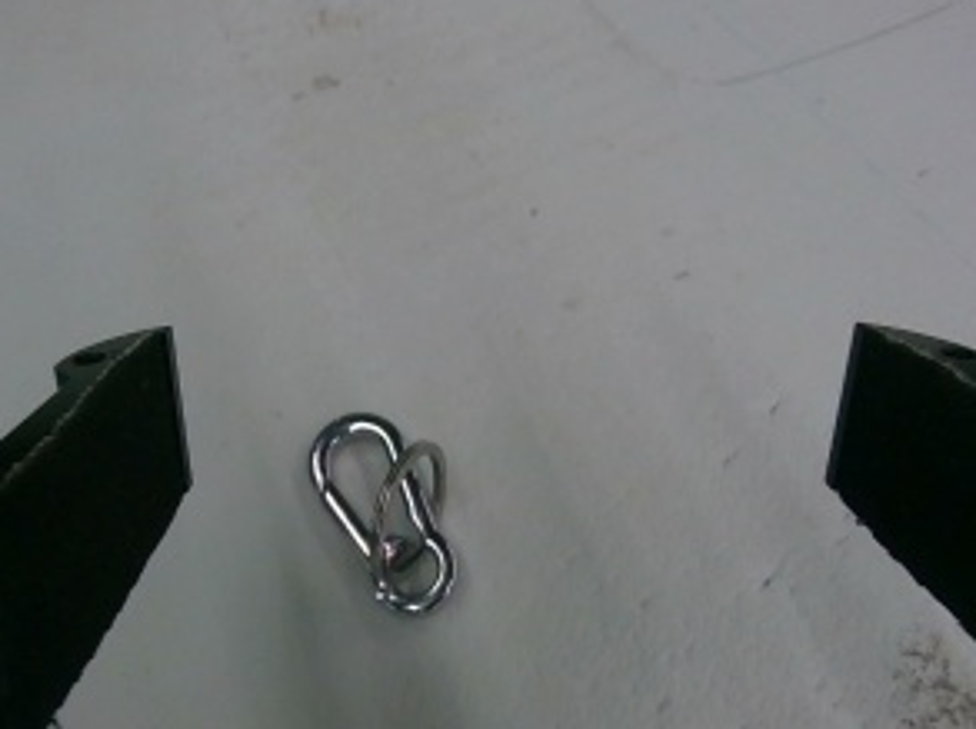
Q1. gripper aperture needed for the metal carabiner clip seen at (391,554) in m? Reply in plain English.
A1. Roughly 0.025 metres.

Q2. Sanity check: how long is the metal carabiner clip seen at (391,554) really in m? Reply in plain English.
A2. My estimate is 0.046 metres.

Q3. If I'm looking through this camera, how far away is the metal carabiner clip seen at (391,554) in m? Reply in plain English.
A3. About 0.157 metres.

